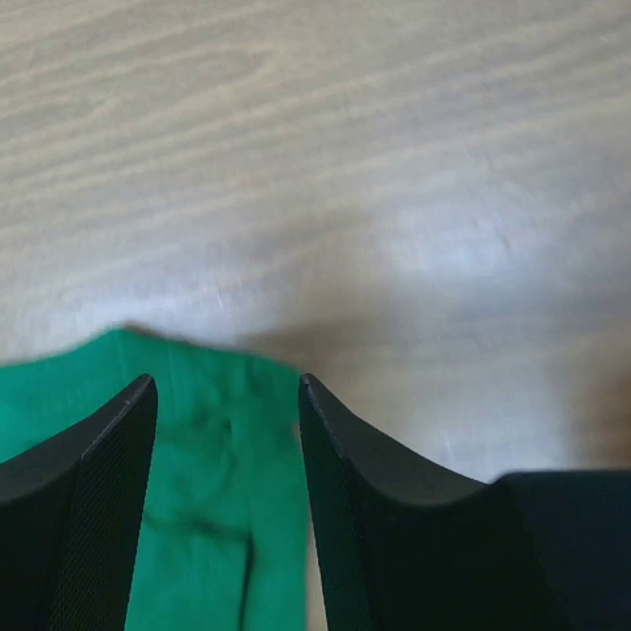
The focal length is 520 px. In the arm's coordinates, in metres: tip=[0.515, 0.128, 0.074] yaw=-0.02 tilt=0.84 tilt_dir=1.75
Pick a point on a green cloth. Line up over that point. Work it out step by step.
Green cloth: pixel (222, 535)
Going straight down, the gripper lands at: (258, 361)
Error right in the image ≈ -0.016 m
Error up in the image ≈ -0.072 m
Image right, in the arm's axes = (cos(yaw), sin(yaw)) = (cos(-0.02), sin(-0.02)) = (1.000, -0.020)
Image up, in the arm's axes = (-sin(yaw), cos(yaw)) = (0.020, 1.000)
Move = error right * image right + error up * image up = -0.016 * (1.000, -0.020) + (-0.072) * (0.020, 1.000) = (-0.017, -0.072) m
Target = tip + move = (0.515, 0.128) + (-0.017, -0.072) = (0.498, 0.056) m
Distance to move = sqrt((-0.017)^2 + (-0.072)^2) = 0.074 m
Lined up to begin with (within 0.02 m)? 0.074 >= 0.02, so no
